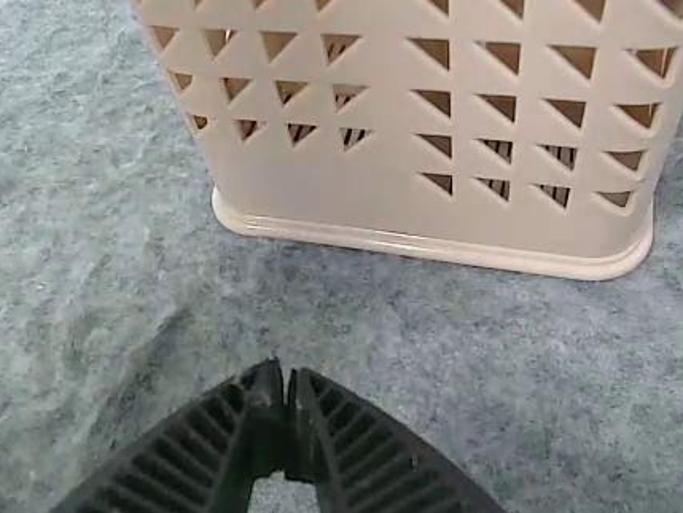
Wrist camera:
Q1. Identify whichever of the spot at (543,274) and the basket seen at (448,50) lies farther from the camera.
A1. I'd go with the spot at (543,274).

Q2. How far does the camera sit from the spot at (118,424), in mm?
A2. The depth is 202 millimeters.

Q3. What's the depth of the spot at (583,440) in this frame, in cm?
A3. It's about 18.4 centimeters away.

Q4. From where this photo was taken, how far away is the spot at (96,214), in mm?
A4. I'd estimate 248 millimeters.

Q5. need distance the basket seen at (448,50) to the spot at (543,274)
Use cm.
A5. About 8.2 centimeters.

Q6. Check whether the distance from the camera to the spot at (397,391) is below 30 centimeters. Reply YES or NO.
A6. YES

